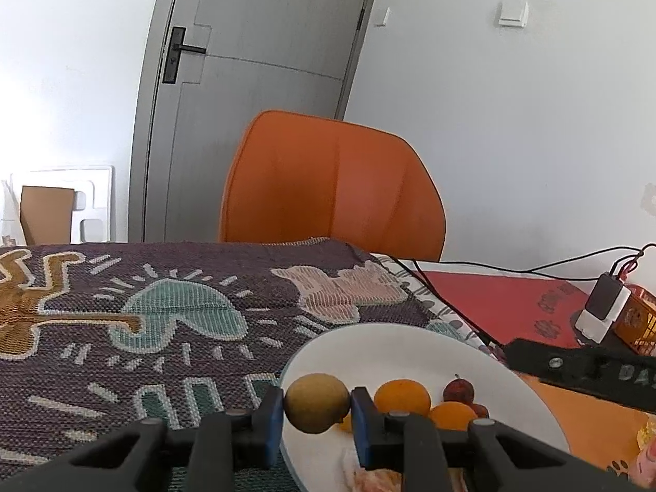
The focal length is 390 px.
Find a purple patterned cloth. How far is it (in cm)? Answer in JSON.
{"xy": [90, 331], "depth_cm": 26.5}
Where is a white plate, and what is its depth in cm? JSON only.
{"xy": [391, 352], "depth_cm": 29.4}
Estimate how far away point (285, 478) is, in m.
0.205
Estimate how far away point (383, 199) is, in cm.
77.5
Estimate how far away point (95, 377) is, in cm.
23.1
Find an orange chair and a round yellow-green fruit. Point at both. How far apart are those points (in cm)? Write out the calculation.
Orange chair: pixel (332, 186), depth ≈ 75.1 cm
Round yellow-green fruit: pixel (317, 403), depth ≈ 13.1 cm
Gap in the image plane ≈ 27.2 cm
Depth gap = 75.1 - 13.1 = 62.0 cm
Total distance = √(gap in the image plane² + depth gap²) = √(27.2² + 62.0²) = 67.7 cm
